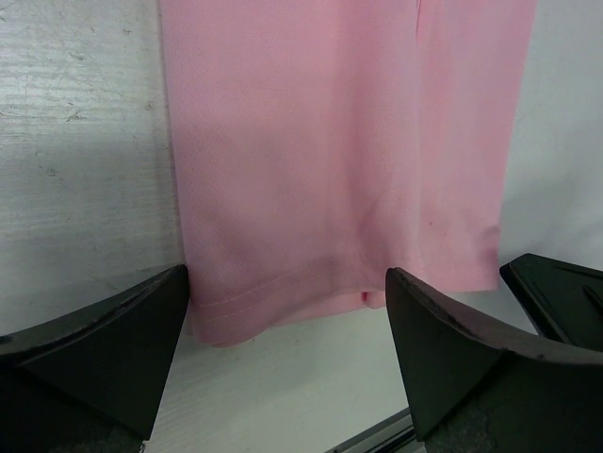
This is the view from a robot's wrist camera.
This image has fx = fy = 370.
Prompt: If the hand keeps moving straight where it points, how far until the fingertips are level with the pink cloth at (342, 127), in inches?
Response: 2.7 inches.

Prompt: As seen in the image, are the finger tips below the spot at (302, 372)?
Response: No.

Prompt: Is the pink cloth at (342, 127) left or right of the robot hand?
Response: Right.

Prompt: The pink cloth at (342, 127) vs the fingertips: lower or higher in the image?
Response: Higher.

